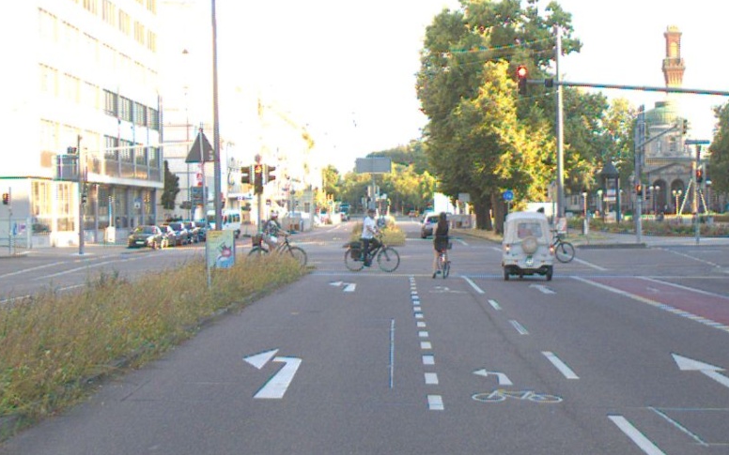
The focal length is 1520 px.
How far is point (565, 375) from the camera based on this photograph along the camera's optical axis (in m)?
15.2

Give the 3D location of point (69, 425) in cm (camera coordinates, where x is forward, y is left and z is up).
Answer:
(1144, 221, -142)

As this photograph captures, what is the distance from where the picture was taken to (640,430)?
36.9 ft

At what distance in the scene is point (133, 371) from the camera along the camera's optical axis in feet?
49.7

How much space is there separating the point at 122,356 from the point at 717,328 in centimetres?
974

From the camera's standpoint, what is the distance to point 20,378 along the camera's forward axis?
1197 cm

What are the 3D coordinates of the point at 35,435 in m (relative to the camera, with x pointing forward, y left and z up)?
(10.89, 2.35, -1.42)

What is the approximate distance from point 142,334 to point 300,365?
7.07 ft

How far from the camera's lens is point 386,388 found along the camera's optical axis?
1398 centimetres

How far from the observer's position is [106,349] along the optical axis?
14.7 meters

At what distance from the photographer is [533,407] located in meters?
12.6

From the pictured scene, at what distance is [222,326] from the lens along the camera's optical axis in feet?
71.1

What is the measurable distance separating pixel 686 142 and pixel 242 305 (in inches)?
1773

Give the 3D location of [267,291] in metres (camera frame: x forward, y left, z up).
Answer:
(30.64, 1.96, -1.23)

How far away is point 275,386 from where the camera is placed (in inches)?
552
